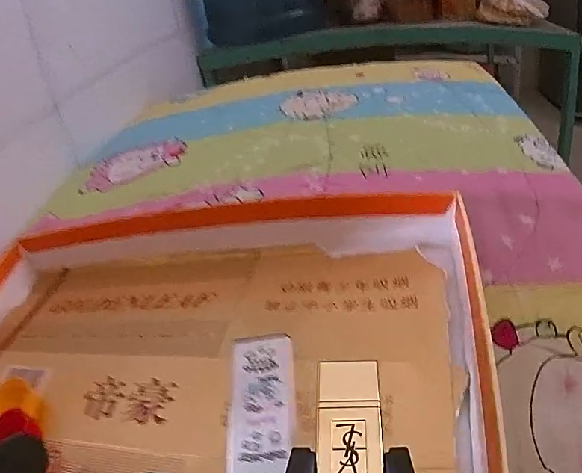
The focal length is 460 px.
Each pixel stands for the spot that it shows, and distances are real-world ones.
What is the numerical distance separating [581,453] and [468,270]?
3.51 inches

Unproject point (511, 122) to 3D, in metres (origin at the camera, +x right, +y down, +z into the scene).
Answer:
(0.201, -0.117, 0.391)

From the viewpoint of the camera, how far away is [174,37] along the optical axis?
0.835m

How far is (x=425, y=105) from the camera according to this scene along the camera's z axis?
1.479 ft

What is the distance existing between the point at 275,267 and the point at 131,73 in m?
0.571

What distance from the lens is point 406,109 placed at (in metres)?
0.447

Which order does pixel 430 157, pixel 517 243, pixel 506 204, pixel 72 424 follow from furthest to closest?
pixel 430 157, pixel 506 204, pixel 517 243, pixel 72 424

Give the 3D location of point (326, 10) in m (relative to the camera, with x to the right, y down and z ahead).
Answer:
(0.062, -0.515, 0.946)

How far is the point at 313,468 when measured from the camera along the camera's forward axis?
0.332 ft

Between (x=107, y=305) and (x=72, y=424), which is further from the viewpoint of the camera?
(x=107, y=305)

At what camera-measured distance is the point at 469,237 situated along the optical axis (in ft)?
0.630

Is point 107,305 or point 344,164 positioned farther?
point 344,164

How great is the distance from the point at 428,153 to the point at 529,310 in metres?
0.186

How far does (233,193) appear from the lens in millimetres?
342

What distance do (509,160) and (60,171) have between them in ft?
1.562

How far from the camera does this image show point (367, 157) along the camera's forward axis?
0.357m

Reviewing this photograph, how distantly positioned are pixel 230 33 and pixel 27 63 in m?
0.592

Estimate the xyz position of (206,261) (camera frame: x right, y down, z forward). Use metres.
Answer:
(-0.050, 0.013, 0.270)

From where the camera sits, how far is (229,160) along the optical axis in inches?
15.86

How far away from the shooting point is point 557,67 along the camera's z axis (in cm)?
178.4

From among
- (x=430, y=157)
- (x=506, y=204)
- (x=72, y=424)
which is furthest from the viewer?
(x=430, y=157)

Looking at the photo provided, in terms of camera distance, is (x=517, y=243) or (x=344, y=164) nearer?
(x=517, y=243)

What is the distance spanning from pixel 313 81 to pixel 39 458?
56.0 cm
